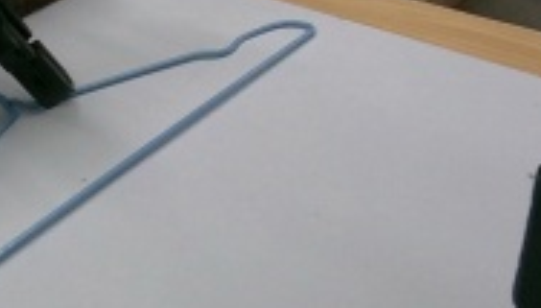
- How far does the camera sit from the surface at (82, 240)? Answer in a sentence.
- The camera is separated from the surface at (82, 240) by 307 mm.
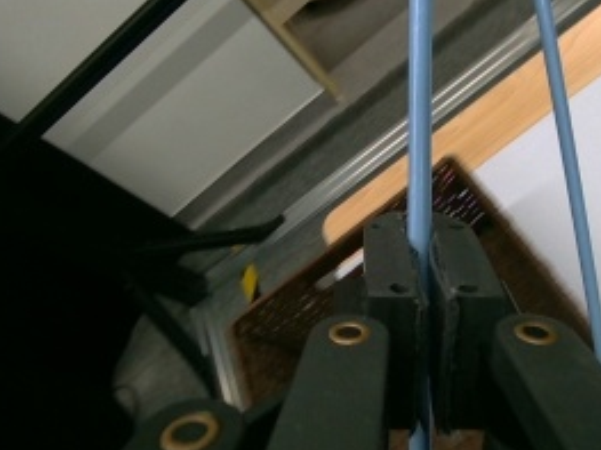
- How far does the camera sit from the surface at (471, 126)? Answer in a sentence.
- The camera is separated from the surface at (471, 126) by 565 mm.
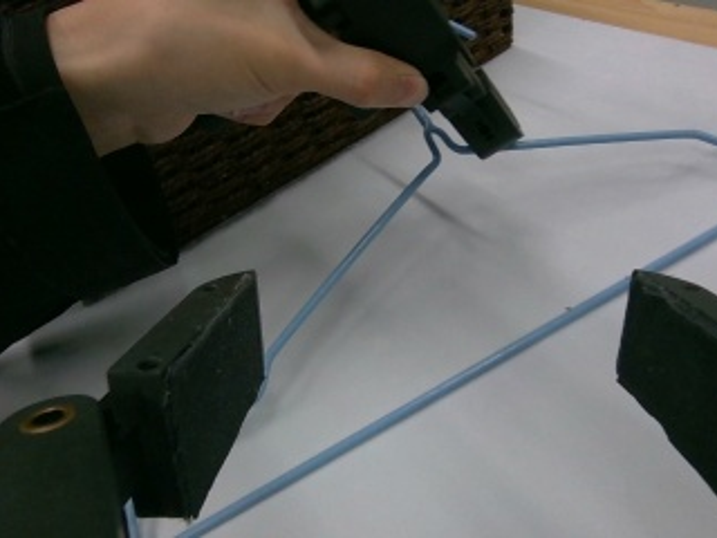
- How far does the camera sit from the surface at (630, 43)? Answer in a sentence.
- The camera is separated from the surface at (630, 43) by 348 mm.
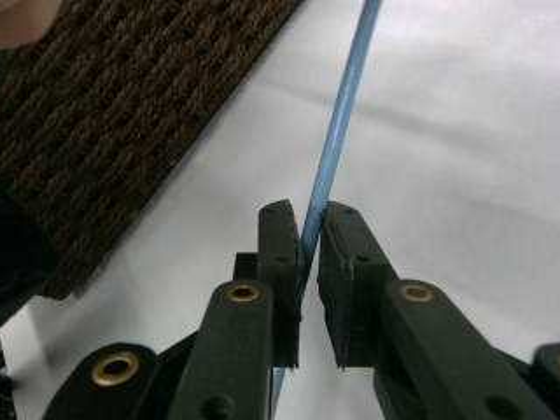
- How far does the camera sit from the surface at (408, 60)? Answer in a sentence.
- The camera is separated from the surface at (408, 60) by 162 mm.
